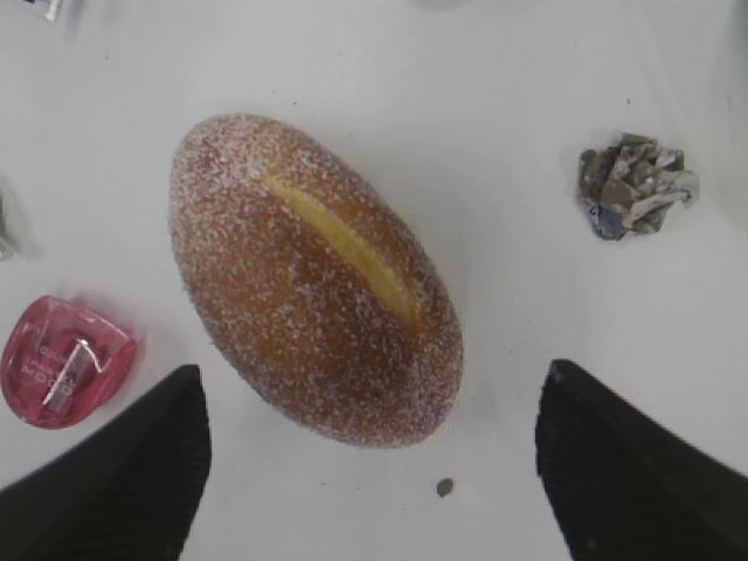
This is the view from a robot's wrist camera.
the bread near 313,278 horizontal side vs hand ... left
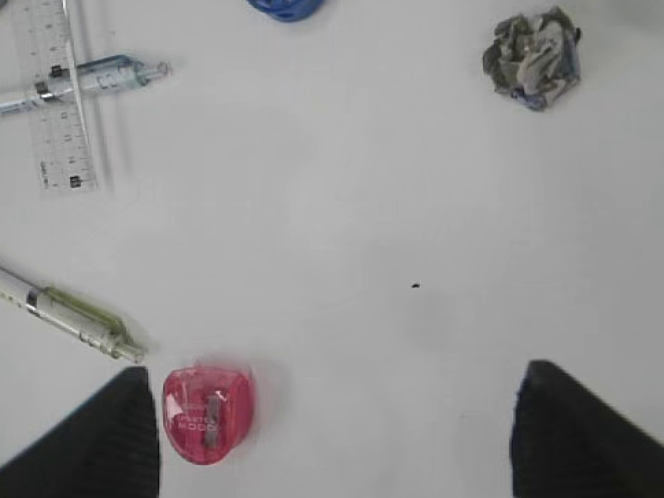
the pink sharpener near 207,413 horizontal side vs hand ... left
